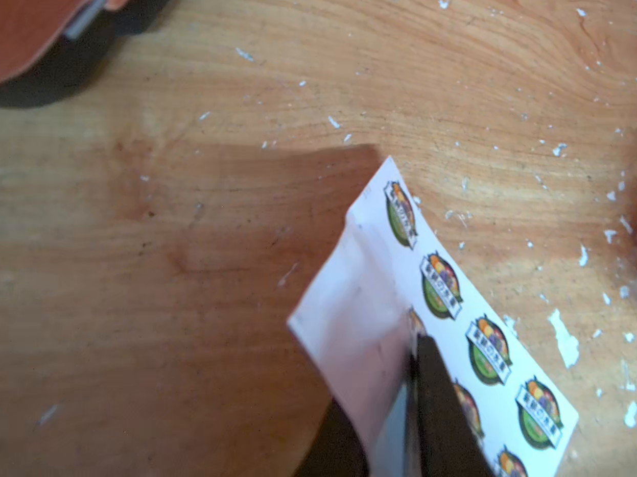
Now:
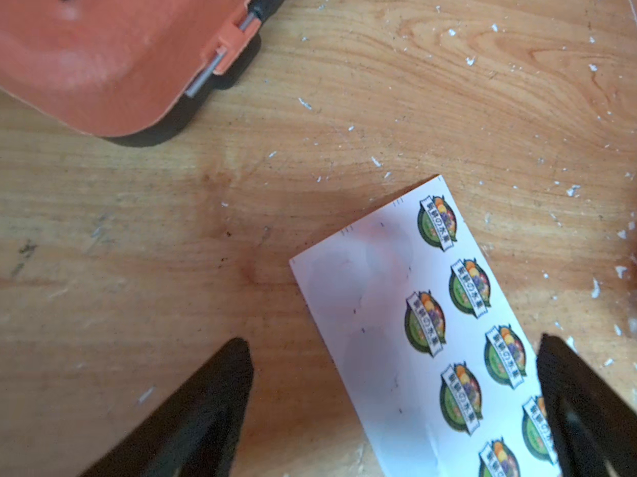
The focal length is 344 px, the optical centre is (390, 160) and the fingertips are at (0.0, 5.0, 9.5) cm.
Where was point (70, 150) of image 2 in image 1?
out of view
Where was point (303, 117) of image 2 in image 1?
[243, 71]
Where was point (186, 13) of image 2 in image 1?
out of view
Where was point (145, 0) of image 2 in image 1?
out of view
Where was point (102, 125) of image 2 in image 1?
out of view
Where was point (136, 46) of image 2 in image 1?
out of view
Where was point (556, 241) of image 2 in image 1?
[540, 205]
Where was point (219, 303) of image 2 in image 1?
[141, 297]
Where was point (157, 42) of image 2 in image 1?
out of view
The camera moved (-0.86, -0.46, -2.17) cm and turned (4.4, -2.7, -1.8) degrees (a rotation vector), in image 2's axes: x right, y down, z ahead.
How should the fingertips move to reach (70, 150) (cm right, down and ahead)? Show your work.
Same point in image 1: out of view, so can't triangulate
Depth ≈ 12.6 cm
Right of the camera = (x − centre x) × depth ÷ focal length = (70 − 390) × 12.6 ÷ 344 = -11.7 cm
Down from the camera = (y − centre y) × depth ÷ focal length = (150 − 160) × 12.6 ÷ 344 = -0.4 cm
From the fingertips = (right, down, depth) − fingertips = (-11.7, -0.4, 12.6) − (0.0, 5.0, 9.5) = (-11.7, -5.4, 3.1) cm
Would closing now pinch that exact spot? no
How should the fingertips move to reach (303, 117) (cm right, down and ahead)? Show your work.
Same point in image 1: (243, 71)
Lens distortion: small
With the camera's turn undone = (243, 71) rotated by (-4.4, 2.7, 1.8) degrees = (266, 96)
Parallax in x = 266 − 303 = -37 px
Pixels from centre = 266 − 390 = -124 px
Depth = (focal length × move right − pixels from centre × move ahead) ÷ parallax = (344 × (-0.86) − (-124) × (-2.17)) ÷ (-37) = (-295.84 − 269.08) ÷ (-37) = -564.92 ÷ (-37) = 15.3 cm
Right of the camera = (x − centre x) × depth ÷ focal length = (303 − 390) × 15.3 ÷ 344 = -3.9 cm
Down from the camera = (y − centre y) × depth ÷ focal length = (117 − 160) × 15.3 ÷ 344 = -1.9 cm
From the fingertips = (right, down, depth) − fingertips = (-3.9, -1.9, 15.3) − (0.0, 5.0, 9.5) = (-3.9, -6.9, 5.8) cm
Would closing now pinch that exact spot? no
